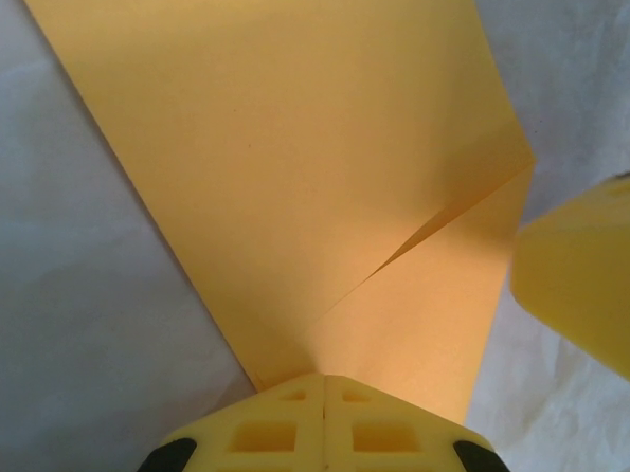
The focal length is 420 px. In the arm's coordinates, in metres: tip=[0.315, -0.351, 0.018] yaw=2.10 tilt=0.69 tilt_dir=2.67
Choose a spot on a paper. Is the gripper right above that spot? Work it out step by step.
Paper: at (307, 145)
Spot straight below the gripper: (316, 389)
Offset right in the picture ≈ -0.003 m
Offset up in the picture ≈ 0.055 m
Picture right, in the arm's axes = (cos(yaw), sin(yaw)) = (cos(2.10), sin(2.10)) = (-0.505, 0.863)
Picture up, in the arm's axes = (-sin(yaw), cos(yaw)) = (-0.863, -0.505)
Move = offset right × picture right + offset up × picture up = -0.003 × (-0.505, 0.863) + 0.055 × (-0.863, -0.505) = (-0.046, -0.030) m
New position = tip + move = (0.315, -0.351) + (-0.046, -0.030) = (0.269, -0.381) m
Length of the move = √((-0.046)² + (-0.030)²) = 0.055 m
Lined up (within 0.02 m)? 0.055 ≥ 0.02, so no
